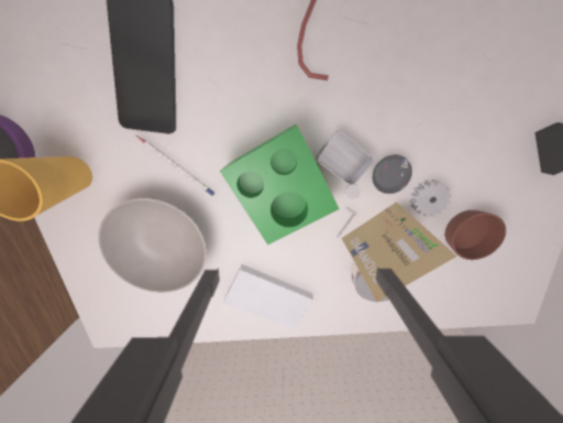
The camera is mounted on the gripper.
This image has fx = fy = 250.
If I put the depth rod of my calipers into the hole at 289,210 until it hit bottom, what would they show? ~0.034 metres.
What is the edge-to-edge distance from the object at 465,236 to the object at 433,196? ~0.028 metres.
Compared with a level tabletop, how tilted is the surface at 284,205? ~0 deg.
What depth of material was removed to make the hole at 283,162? ~0.013 metres.
